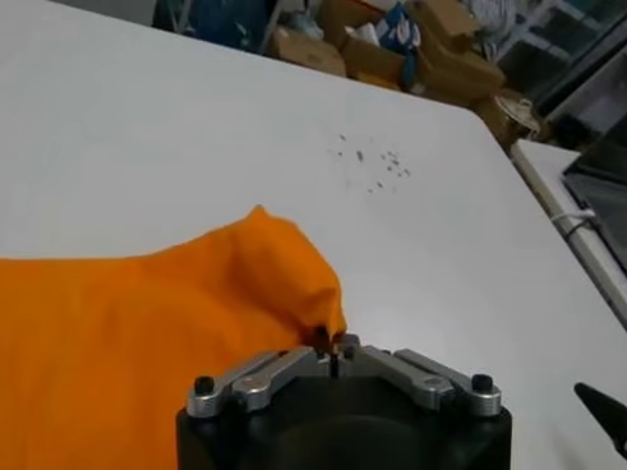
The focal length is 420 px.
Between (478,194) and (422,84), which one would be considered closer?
(478,194)

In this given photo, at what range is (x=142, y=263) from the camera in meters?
0.278

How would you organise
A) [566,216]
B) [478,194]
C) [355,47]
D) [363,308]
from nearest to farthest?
[363,308], [478,194], [566,216], [355,47]

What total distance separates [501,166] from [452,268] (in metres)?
0.291

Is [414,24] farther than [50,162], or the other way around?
[414,24]

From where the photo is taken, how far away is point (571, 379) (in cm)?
45.0

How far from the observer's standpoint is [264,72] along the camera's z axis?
1.633 ft

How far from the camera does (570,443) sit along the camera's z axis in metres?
0.394

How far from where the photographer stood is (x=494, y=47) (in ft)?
7.381

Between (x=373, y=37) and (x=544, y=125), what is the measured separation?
113.6 centimetres

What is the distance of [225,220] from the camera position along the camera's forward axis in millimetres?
347

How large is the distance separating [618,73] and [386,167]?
2757mm

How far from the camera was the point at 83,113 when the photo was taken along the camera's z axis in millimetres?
338

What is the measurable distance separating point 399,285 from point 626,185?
2.157 feet

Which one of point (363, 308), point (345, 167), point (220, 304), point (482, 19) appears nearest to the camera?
point (220, 304)

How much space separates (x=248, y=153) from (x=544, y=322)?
1.264 feet

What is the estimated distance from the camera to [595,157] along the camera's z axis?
710 mm

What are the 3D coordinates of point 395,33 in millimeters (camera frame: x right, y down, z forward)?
(382, -937, 1961)

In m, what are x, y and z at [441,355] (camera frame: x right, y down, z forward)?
(0.116, 0.109, 0.379)

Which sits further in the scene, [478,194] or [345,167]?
[478,194]

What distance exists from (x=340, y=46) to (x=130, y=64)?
1.616 meters

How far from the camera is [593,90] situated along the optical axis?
254.8 centimetres

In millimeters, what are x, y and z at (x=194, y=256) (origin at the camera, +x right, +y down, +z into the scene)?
(-77, 14, 272)
